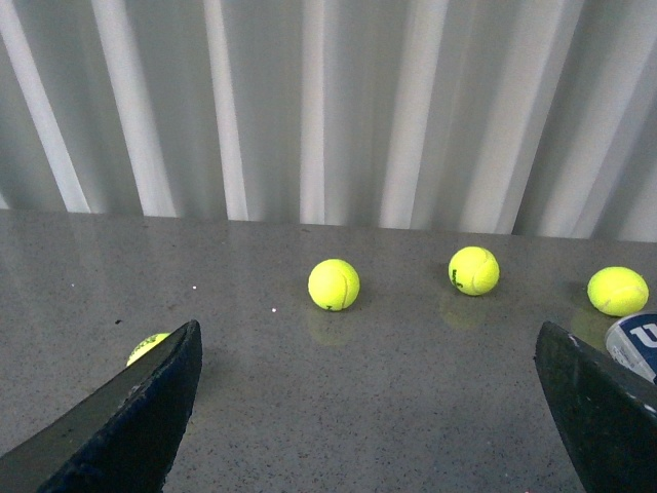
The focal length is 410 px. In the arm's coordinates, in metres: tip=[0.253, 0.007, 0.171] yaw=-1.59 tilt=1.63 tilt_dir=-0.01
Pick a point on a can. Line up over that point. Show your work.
Can: at (630, 339)
Going straight down, the gripper lands: below the image
Error right in the image ≈ 0.266 m
Error up in the image ≈ 0.209 m
Image right, in the arm's axes = (cos(yaw), sin(yaw)) = (cos(-1.59), sin(-1.59)) = (-0.019, -1.000)
Image up, in the arm's axes = (-sin(yaw), cos(yaw)) = (1.000, -0.019)
Move = error right × image right + error up × image up = 0.266 × (-0.019, -1.000) + 0.209 × (1.000, -0.019) = (0.204, -0.270) m
Goal = tip + move = (0.253, 0.007) + (0.204, -0.270) = (0.457, -0.263) m
Length of the move = √(0.204² + (-0.270)²) = 0.338 m
Lined up already (within 0.02 m)? 0.338 ≥ 0.02, so no
